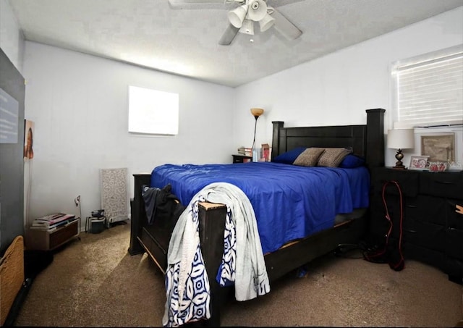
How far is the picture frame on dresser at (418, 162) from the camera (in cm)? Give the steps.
Opposite edges: (409, 164), (428, 164)
Real size ≈ 19.9 cm
Size in the image = 428 − 409 = 19 px
Focal length ≈ 230 px
Depth = focal length × real size / size in the image = 230 × 19.9 / 19 = 240.9 cm
